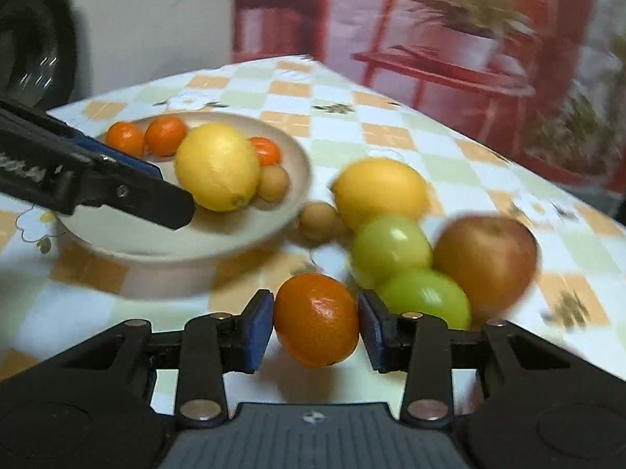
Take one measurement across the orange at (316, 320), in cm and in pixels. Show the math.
Physical span ≈ 3.4 cm
Edges: (316, 273), (316, 367)
Span in the image = 367 − 273 = 94 px
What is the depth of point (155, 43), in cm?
107.8
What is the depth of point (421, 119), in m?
0.447
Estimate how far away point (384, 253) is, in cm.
19.6
